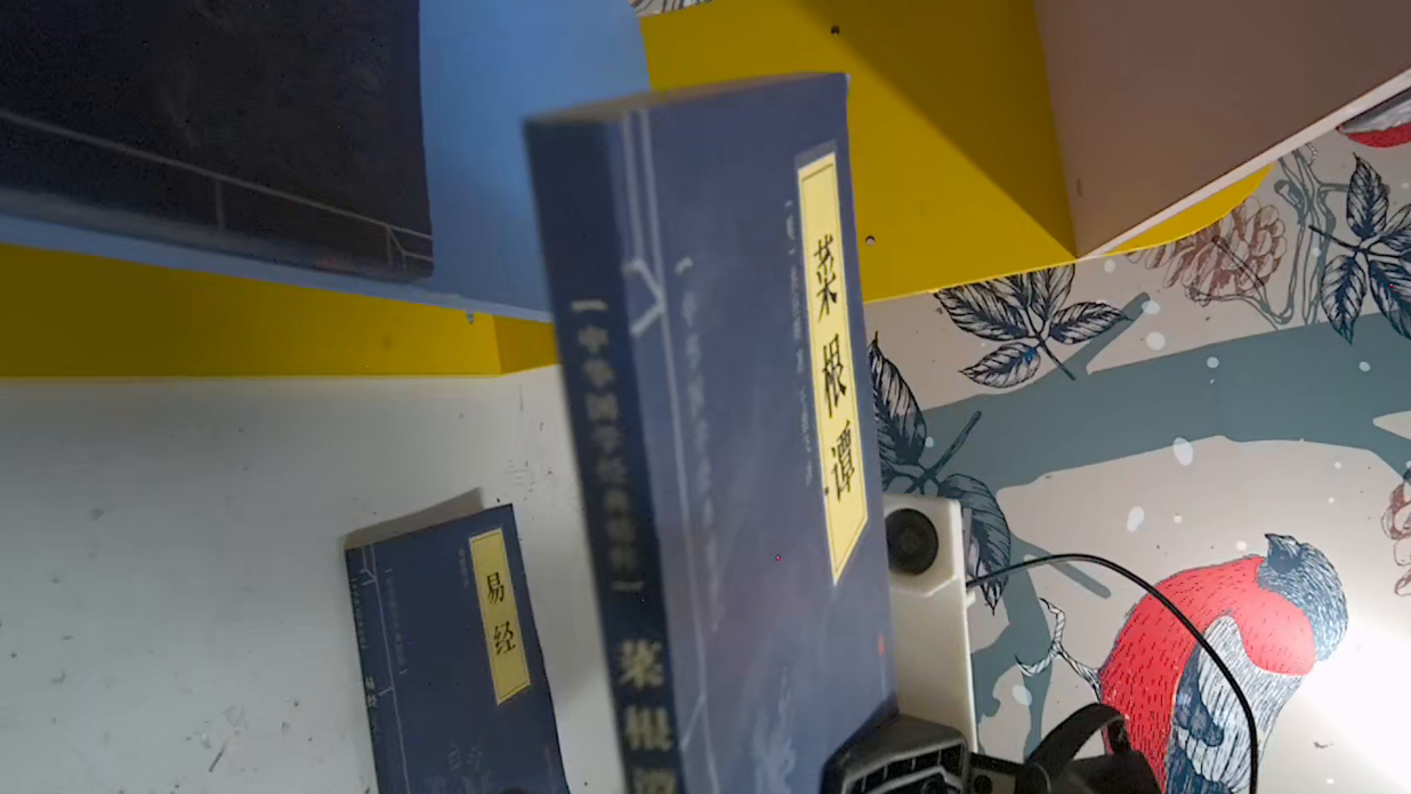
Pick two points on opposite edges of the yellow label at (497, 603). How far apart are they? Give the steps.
Actual size ≈ 9.3 cm
Opposite edges: (485, 533), (514, 694)
Size in pixels = √((514 − 485)² + (694 − 533)²) = 164 px
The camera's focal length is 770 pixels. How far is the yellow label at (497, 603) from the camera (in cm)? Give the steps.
Distance = focal length × actual size / size in pixels = 770 × 9.3 / 164 = 43.7 cm
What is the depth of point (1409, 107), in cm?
20.2
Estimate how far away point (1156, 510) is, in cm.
75.2
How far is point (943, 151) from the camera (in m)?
0.484
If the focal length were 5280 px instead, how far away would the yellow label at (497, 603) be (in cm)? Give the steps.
Distance = focal length × actual size / size in pixels = 5280 × 9.3 / 164 = 299.4 cm
